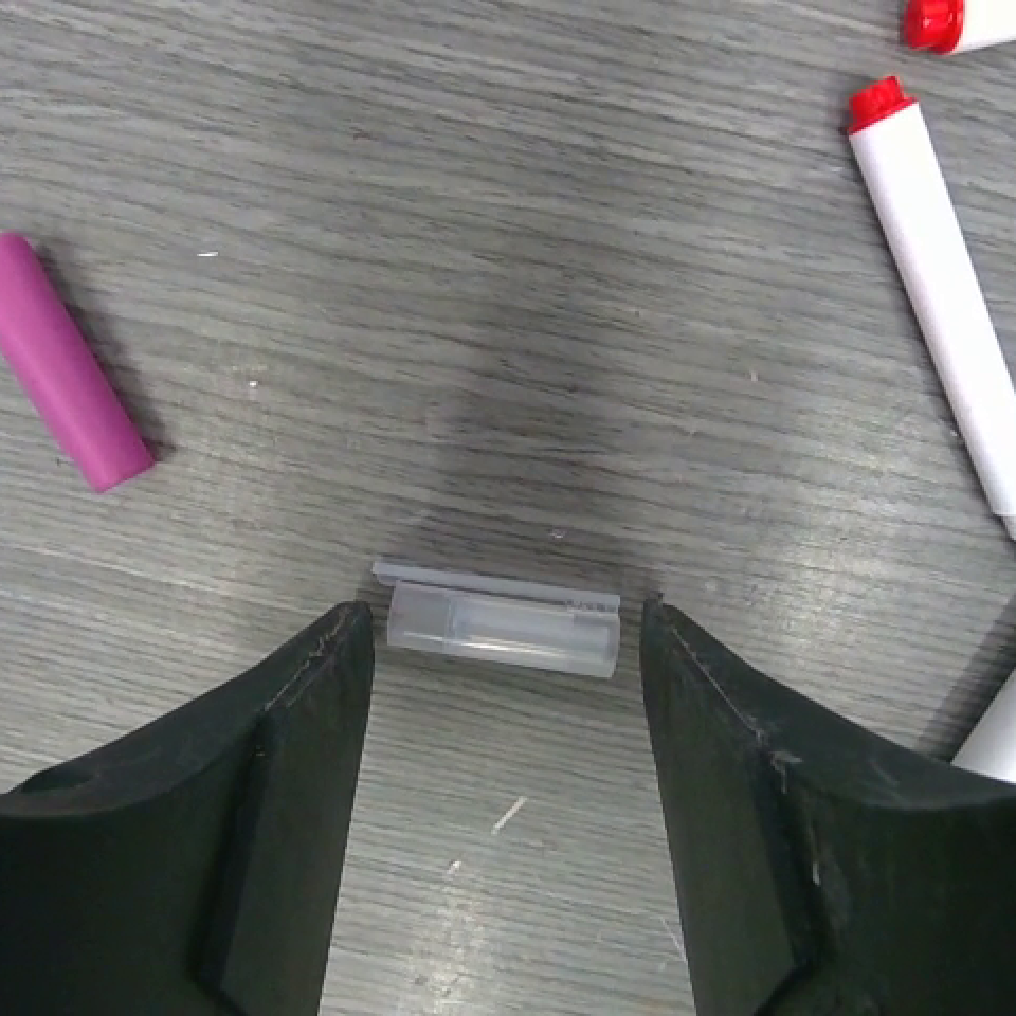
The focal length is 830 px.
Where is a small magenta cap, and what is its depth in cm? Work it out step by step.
Location: (3, 276)
Endpoints: (19, 382), (85, 344)
Span in the image = sqrt((85 - 19)^2 + (382 - 344)^2) = 76 px
Real span ≈ 1.2 cm
Distance = focal length * real span / span in the image = 830 * 1.2 / 76 = 13.1 cm
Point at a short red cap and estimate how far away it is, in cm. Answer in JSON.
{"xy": [883, 100], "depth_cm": 11.9}
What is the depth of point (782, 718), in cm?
9.0
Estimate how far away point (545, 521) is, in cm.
14.6
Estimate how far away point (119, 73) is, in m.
0.129
